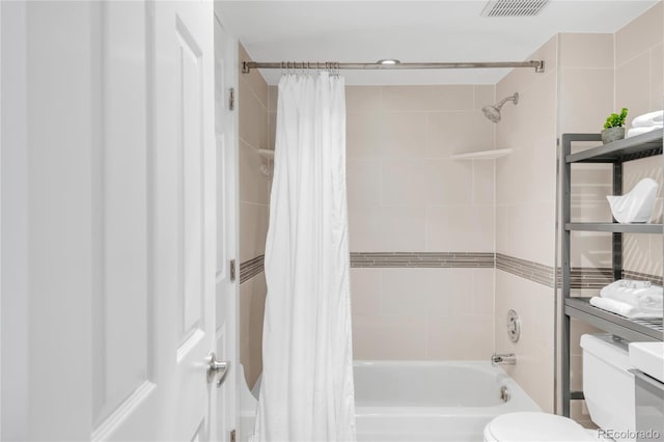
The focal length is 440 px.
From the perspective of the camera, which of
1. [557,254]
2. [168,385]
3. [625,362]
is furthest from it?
[557,254]

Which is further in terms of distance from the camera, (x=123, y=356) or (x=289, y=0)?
(x=289, y=0)

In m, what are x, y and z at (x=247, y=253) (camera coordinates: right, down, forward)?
(-0.43, 0.17, 2.26)

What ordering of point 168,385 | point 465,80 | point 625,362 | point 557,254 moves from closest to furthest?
point 168,385 < point 625,362 < point 557,254 < point 465,80

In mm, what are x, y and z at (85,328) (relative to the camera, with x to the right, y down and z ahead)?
(-263, 115, 470)

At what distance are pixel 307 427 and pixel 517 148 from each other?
1.90m

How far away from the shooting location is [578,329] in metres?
2.10

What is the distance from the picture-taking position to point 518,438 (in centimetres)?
167

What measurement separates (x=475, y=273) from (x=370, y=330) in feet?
2.61

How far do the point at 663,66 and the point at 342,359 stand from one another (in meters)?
1.76

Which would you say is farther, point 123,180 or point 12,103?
point 123,180

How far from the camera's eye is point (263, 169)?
2.69 meters

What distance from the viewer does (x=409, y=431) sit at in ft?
6.86

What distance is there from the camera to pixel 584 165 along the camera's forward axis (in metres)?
2.10

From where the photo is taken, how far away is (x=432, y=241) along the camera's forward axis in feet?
9.64

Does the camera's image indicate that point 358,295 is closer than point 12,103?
No

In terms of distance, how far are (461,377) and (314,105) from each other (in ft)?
6.50

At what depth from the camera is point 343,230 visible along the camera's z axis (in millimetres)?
2002

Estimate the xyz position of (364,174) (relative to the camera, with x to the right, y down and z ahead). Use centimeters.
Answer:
(22, -31, 294)

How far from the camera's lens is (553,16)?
1.91 m

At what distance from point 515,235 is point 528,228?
0.20 metres

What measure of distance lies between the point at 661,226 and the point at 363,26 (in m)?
1.43

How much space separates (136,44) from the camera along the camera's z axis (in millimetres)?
641
